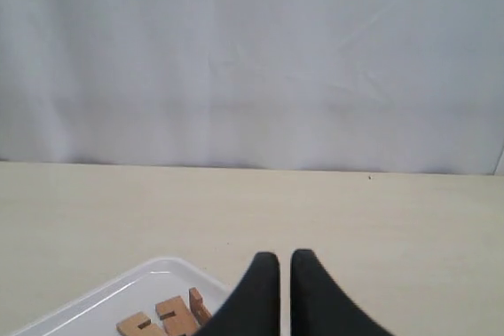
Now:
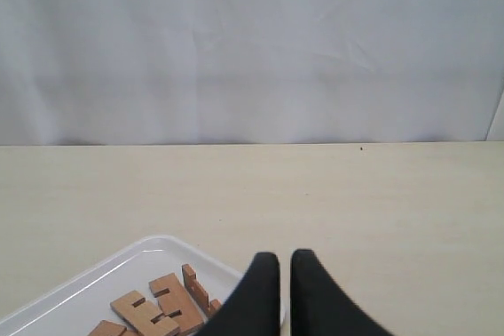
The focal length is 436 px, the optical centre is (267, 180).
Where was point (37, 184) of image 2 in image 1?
[47, 200]
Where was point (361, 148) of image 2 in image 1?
[369, 178]
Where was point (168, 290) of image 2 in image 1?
[174, 313]
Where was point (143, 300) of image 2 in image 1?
[149, 322]
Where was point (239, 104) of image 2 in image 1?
[249, 129]
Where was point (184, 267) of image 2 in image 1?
[191, 290]
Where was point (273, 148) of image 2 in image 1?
[282, 174]
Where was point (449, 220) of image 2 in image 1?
[457, 253]
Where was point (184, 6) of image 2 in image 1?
[201, 33]
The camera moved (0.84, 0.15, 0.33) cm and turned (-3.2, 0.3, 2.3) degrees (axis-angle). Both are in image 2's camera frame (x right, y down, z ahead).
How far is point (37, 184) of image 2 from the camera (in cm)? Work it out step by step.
Match in image 1: (47, 200)
Lens distortion: small
Without the rotation = (47, 200) rotated by (3.2, -0.3, -2.3) degrees = (45, 185)
Disparity in x = 45 − 37 = 8 px, too small to triangulate
Estimated depth ≈ 59.6 cm
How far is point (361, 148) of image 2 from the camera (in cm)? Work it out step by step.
Match in image 1: (369, 178)
Lens distortion: small
Without the rotation = (369, 178) rotated by (3.2, -0.3, -2.3) degrees = (366, 150)
Disparity in x = 366 − 361 = 5 px, too small to triangulate
Estimated depth ≈ 69.9 cm
